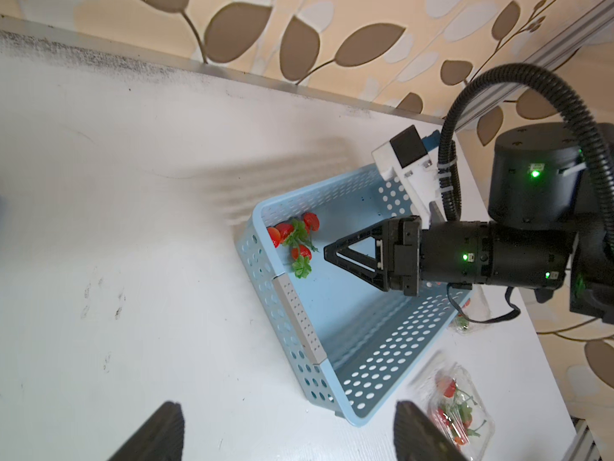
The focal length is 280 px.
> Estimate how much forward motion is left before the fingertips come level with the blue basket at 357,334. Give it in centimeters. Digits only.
22.9
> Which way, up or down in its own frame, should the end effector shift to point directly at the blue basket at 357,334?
down
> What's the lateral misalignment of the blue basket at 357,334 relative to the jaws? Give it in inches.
right by 3.6
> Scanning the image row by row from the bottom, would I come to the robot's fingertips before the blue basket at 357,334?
yes
